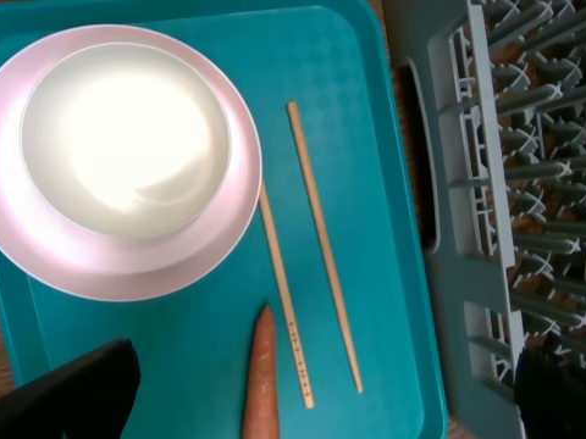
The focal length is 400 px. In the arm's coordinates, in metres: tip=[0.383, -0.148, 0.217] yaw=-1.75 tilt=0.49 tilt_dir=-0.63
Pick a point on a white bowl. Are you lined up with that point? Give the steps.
White bowl: pixel (125, 129)
Where the gripper would land: (263, 259)
Error right in the image ≈ -0.098 m
Error up in the image ≈ 0.094 m
Image right, in the arm's axes = (cos(yaw), sin(yaw)) = (cos(-1.75), sin(-1.75)) = (-0.178, -0.984)
Image up, in the arm's axes = (-sin(yaw), cos(yaw)) = (0.984, -0.178)
Move = error right × image right + error up × image up = -0.098 × (-0.178, -0.984) + 0.094 × (0.984, -0.178) = (0.110, 0.080) m
New position = tip + move = (0.383, -0.148) + (0.110, 0.080) = (0.493, -0.068) m
Distance to move = √(0.110² + 0.080²) = 0.136 m
Lined up (within 0.02 m)? 0.136 ≥ 0.02, so no
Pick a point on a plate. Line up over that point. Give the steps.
Plate: pixel (103, 267)
Where the gripper would land: (263, 259)
Error right in the image ≈ -0.113 m
Error up in the image ≈ -0.004 m
Image right, in the arm's axes = (cos(yaw), sin(yaw)) = (cos(-1.75), sin(-1.75)) = (-0.178, -0.984)
Image up, in the arm's axes = (-sin(yaw), cos(yaw)) = (0.984, -0.178)
Move = error right × image right + error up × image up = -0.113 × (-0.178, -0.984) + (-0.004) × (0.984, -0.178) = (0.016, 0.112) m
New position = tip + move = (0.383, -0.148) + (0.016, 0.112) = (0.399, -0.036) m
Distance to move = √(0.016² + 0.112²) = 0.113 m
Lined up before moving (within 0.02 m)? 0.113 ≥ 0.02, so no
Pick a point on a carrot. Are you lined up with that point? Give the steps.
Carrot: pixel (260, 420)
Where the gripper would land: (263, 259)
Error right in the image ≈ -0.003 m
Error up in the image ≈ -0.116 m
Image right, in the arm's axes = (cos(yaw), sin(yaw)) = (cos(-1.75), sin(-1.75)) = (-0.178, -0.984)
Image up, in the arm's axes = (-sin(yaw), cos(yaw)) = (0.984, -0.178)
Move = error right × image right + error up × image up = -0.003 × (-0.178, -0.984) + (-0.116) × (0.984, -0.178) = (-0.114, 0.024) m
New position = tip + move = (0.383, -0.148) + (-0.114, 0.024) = (0.269, -0.124) m
Distance to move = √((-0.114)² + 0.024²) = 0.116 m
Lined up (within 0.02 m)? 0.116 ≥ 0.02, so no
